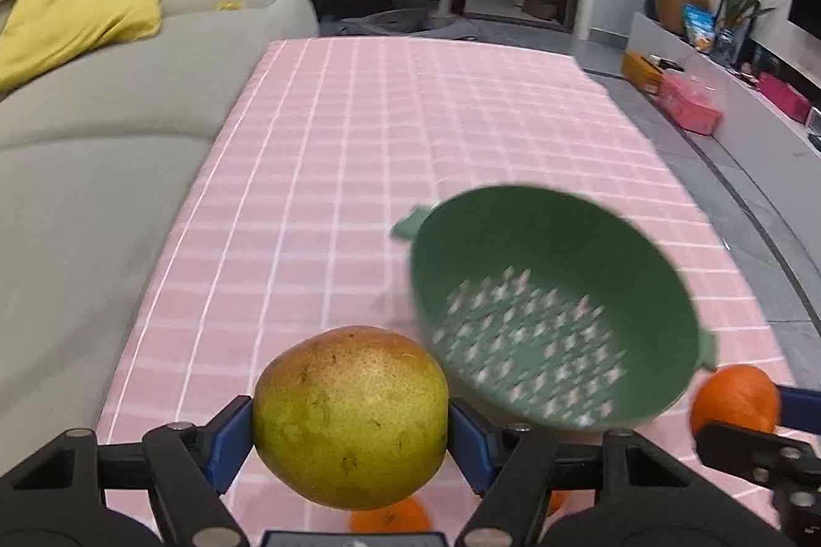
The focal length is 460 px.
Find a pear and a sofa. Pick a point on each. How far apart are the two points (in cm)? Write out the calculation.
Pear: at (351, 416), depth ≈ 11.7 cm
Sofa: at (9, 230), depth ≈ 45.0 cm
Gap across the image ≈ 44.0 cm
Depth gap = 45.0 - 11.7 = 33.3 cm
Distance = sqrt(gap across the image^2 + depth gap^2) = sqrt(44.0^2 + 33.3^2) = 55.2 cm
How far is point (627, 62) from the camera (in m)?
1.866
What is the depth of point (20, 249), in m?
0.429
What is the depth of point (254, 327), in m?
0.359
